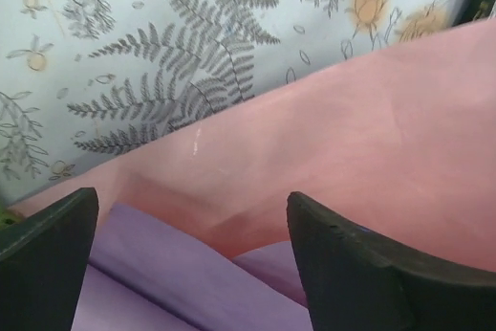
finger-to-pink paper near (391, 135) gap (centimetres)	10.3
